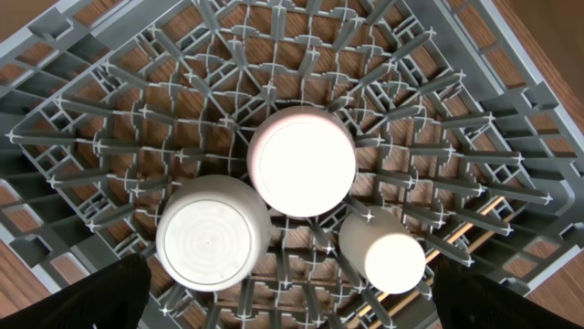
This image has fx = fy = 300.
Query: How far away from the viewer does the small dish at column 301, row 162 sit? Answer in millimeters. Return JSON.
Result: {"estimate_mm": 277}
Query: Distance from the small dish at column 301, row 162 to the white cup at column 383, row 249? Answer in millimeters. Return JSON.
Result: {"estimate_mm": 110}
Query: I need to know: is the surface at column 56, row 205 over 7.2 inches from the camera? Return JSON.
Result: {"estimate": true}
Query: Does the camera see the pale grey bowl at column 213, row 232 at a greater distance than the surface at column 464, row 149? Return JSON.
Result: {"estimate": false}
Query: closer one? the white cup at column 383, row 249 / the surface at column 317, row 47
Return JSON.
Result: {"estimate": "white cup at column 383, row 249"}
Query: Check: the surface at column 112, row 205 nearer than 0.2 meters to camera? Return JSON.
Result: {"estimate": false}
